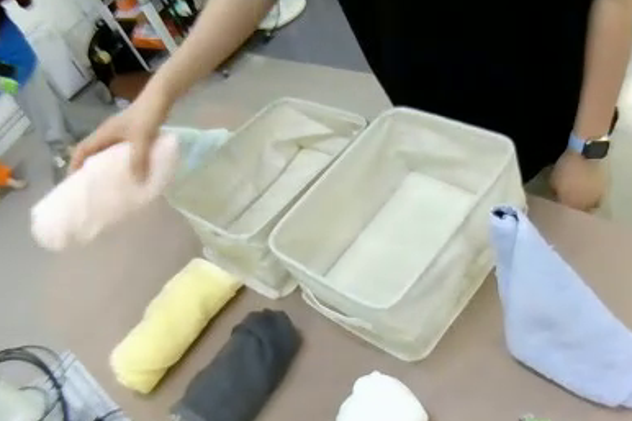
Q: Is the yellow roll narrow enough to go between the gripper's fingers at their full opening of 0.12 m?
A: Yes
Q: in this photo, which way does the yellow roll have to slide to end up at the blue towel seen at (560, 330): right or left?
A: Right
